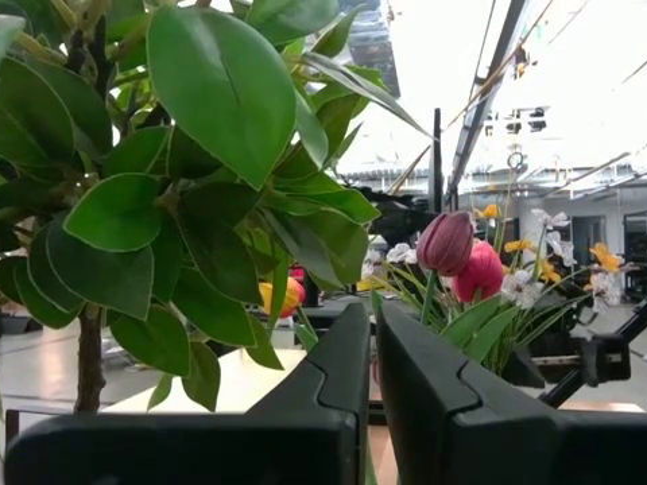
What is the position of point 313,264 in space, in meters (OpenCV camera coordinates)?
(-0.003, 0.006, 0.123)

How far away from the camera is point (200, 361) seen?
0.185 meters

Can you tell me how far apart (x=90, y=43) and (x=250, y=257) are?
7.8 cm

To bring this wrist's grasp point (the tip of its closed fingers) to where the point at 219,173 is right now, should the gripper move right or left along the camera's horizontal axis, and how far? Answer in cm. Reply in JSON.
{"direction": "left", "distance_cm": 4.2}

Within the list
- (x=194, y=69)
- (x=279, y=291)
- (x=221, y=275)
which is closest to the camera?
(x=194, y=69)

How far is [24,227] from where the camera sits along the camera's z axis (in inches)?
4.96

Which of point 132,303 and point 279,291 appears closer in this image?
point 132,303

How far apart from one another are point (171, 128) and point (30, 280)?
48mm

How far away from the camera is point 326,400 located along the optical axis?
0.060m

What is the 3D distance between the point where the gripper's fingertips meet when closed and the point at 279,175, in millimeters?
54

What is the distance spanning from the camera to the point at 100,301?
0.299ft

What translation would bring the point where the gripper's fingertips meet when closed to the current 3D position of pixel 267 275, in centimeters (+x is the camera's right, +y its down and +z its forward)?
(-3.4, -0.7, 6.1)

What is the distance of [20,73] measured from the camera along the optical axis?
85 millimetres

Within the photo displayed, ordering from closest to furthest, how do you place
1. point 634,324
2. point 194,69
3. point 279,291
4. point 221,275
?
point 194,69, point 221,275, point 279,291, point 634,324

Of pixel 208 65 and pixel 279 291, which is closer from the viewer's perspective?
pixel 208 65

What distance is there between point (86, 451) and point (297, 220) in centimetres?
10.9

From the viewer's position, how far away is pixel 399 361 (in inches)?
3.15

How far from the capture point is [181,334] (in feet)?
0.435

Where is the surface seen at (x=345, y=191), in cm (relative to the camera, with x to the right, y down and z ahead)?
(0.7, -1.7, 14.6)

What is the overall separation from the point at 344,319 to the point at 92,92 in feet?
0.280

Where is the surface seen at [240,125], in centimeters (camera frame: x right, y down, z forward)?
(-1.5, -2.1, 8.0)

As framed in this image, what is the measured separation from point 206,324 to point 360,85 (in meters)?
0.082

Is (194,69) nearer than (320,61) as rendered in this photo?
Yes

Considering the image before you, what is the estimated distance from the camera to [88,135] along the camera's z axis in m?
0.110

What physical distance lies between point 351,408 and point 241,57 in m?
0.069

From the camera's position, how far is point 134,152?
105 millimetres

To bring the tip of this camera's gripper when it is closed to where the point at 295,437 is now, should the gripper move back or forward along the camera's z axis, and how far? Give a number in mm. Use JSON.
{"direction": "back", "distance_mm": 75}
